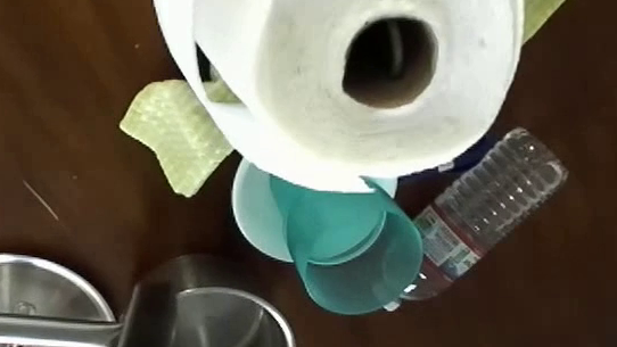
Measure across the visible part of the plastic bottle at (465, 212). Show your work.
True size: about 6.2 cm
Endpoints: (445, 190), (495, 245)
Apparent size = sqrt((495 - 445)^2 + (245 - 190)^2) = 74 px
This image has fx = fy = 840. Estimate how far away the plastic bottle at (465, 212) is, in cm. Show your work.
Distance = focal length * true size / apparent size = 840 * 6.2 / 74 = 70.4 cm
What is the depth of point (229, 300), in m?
0.731
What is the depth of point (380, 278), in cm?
60.9
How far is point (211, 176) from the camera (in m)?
0.696
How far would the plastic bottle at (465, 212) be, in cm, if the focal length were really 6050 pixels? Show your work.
Distance = focal length * true size / apparent size = 6050 * 6.2 / 74 = 506.9 cm
